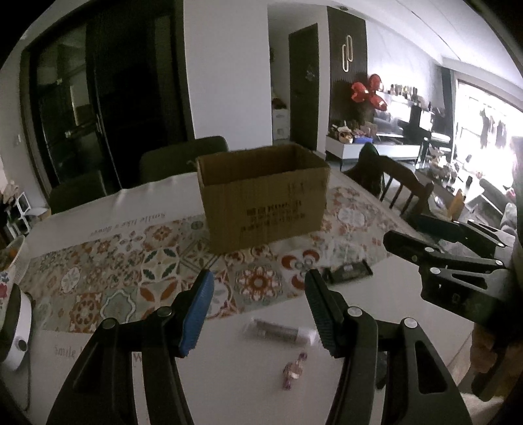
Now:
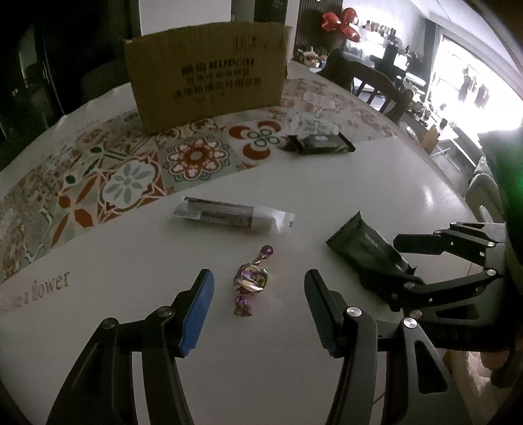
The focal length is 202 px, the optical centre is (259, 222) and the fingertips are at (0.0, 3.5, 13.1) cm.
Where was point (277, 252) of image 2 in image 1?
[310, 359]
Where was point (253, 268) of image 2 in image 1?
[294, 365]
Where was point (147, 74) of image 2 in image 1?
[221, 215]
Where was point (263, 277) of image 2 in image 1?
[300, 371]
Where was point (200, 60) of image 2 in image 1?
[261, 205]
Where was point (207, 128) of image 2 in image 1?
[264, 255]
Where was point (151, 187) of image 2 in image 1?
[227, 304]
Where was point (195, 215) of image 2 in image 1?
[261, 333]
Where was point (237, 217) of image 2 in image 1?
[288, 336]
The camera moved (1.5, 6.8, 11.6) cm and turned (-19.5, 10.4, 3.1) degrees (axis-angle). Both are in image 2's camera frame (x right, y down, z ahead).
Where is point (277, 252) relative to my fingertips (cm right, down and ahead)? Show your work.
Same point in image 1: (310, 359)
Lens distortion: too large to triangulate
Estimated depth ≈ 16.2 cm
Right of the camera = (x - centre x) · depth / focal length = (277 - 259) · 16.2 / 202 = 1.4 cm
Down from the camera = (y - centre y) · depth / focal length = (252 - 222) · 16.2 / 202 = 2.4 cm
Offset = (right, down, depth) - fingertips = (1.4, 2.4, 16.2) - (0.0, 3.5, 13.1) = (1.4, -1.1, 3.1) cm
Between the fingers? no
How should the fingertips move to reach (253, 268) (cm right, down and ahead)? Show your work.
Same point in image 1: (294, 365)
Lens distortion: too large to triangulate
Estimated depth ≈ 13.9 cm
Right of the camera = (x - centre x) · depth / focal length = (253 - 259) · 13.9 / 202 = -0.4 cm
Down from the camera = (y - centre y) · depth / focal length = (268 - 222) · 13.9 / 202 = 3.2 cm
Offset = (right, down, depth) - fingertips = (-0.4, 3.2, 13.9) - (0.0, 3.5, 13.1) = (-0.4, -0.3, 0.8) cm
Between the fingers? maybe
